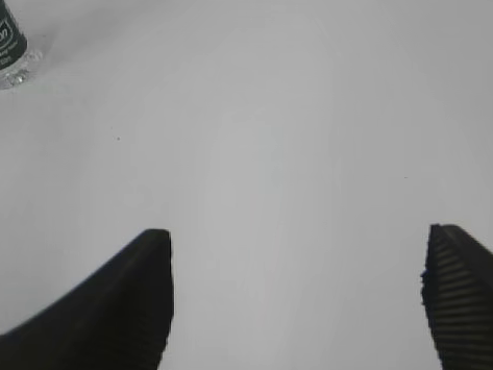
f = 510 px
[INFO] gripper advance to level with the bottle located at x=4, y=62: 35 centimetres.
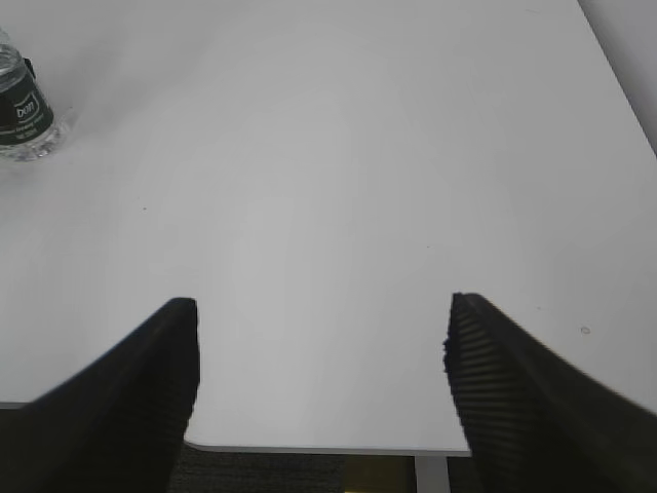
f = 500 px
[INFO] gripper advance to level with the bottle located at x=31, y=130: 35 centimetres.
